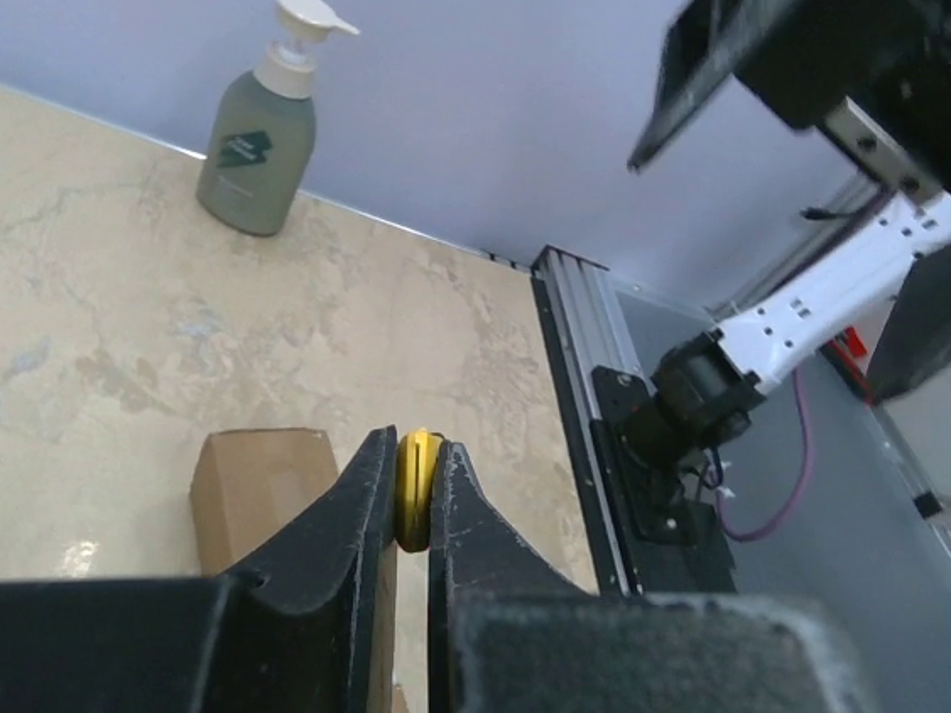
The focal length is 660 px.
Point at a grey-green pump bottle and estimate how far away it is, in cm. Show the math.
Pixel: (266, 119)
Edges: (225, 93), (315, 127)
Size in the image = sqrt((315 - 225)^2 + (127 - 93)^2) = 96 px
True size ≈ 7.7 cm
Depth = focal length * true size / size in the image = 660 * 7.7 / 96 = 52.9 cm
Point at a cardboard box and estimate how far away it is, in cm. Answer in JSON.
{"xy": [259, 478], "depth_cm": 37.6}
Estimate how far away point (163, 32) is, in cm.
61.9
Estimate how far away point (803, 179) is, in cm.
79.2
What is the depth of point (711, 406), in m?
0.55
